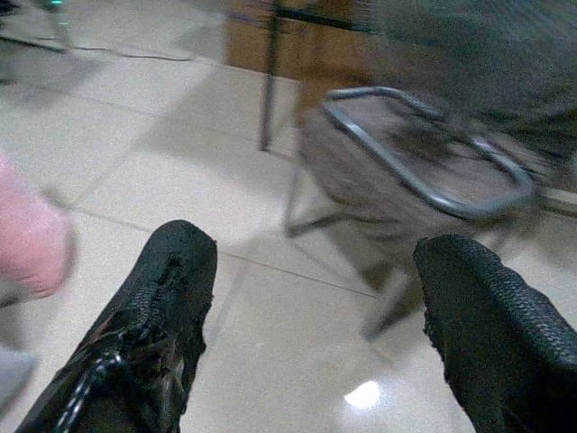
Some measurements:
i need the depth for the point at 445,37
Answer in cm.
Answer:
about 52.2 cm
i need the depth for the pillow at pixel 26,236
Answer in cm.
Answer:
about 78.5 cm
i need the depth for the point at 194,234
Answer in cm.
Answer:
about 9.2 cm
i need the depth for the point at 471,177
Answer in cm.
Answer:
about 62.9 cm
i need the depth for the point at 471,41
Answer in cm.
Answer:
about 49.5 cm
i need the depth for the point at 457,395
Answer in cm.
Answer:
about 8.1 cm
